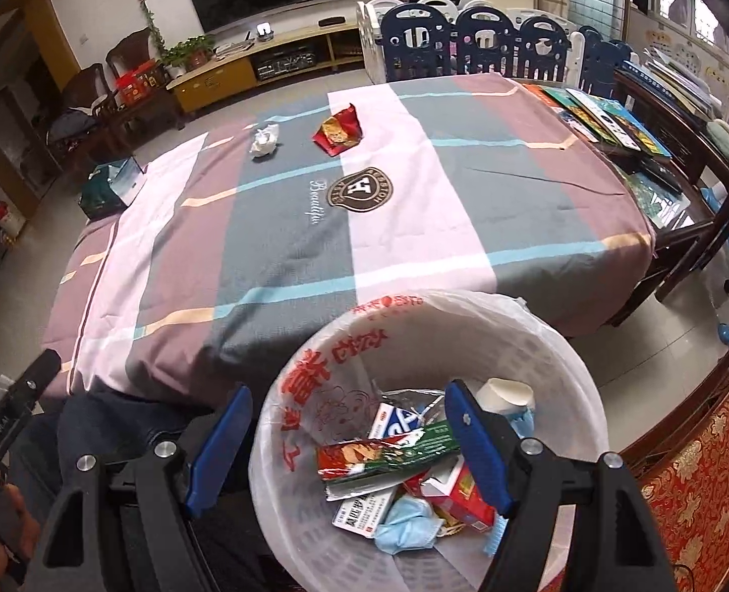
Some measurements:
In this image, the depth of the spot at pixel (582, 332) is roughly 15.1 in.
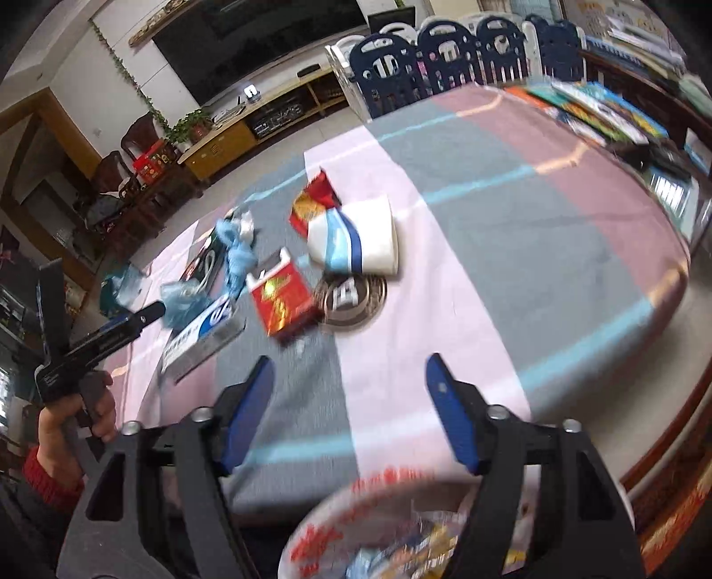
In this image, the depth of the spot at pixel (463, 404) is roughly 2.9 in.
